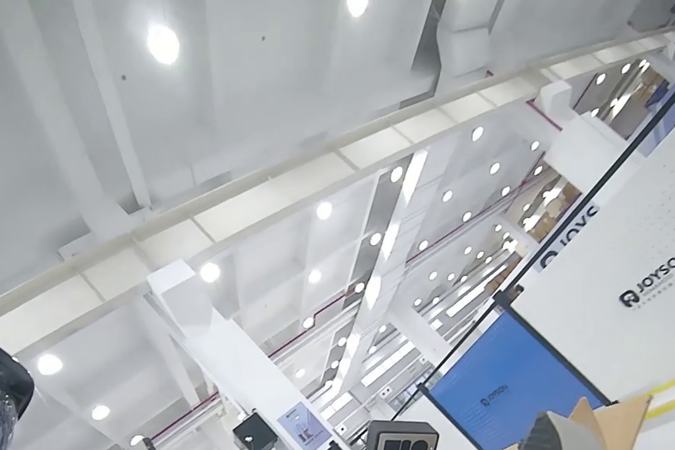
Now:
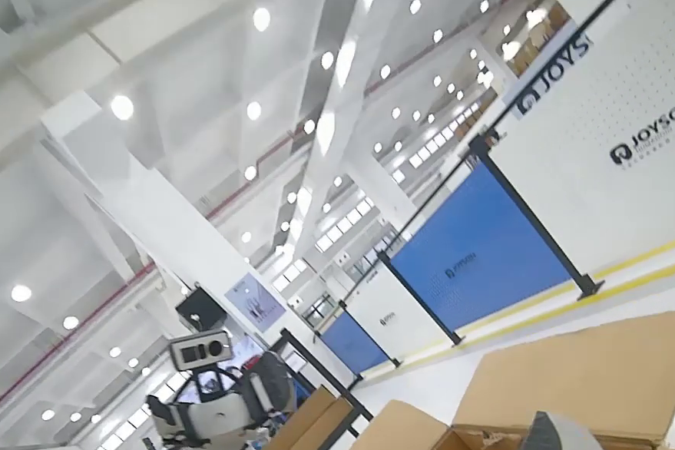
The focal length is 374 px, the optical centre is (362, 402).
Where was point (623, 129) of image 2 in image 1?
[631, 277]
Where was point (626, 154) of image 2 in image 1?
[634, 298]
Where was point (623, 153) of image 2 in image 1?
[631, 298]
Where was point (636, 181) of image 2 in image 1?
[645, 320]
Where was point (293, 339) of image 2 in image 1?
out of view
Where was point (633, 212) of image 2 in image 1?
[651, 345]
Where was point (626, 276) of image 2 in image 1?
[658, 404]
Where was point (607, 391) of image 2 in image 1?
out of view
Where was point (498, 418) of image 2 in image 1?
out of view
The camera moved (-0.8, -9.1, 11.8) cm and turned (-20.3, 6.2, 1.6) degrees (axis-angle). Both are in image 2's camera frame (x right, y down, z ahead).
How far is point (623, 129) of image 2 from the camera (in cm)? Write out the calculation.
Same point in image 1: (631, 277)
Lens distortion: too large to triangulate
Depth by eye ~ 161.8 cm
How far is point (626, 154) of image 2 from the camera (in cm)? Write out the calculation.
Same point in image 1: (634, 298)
Lens distortion: too large to triangulate
Depth by eye ~ 169.5 cm
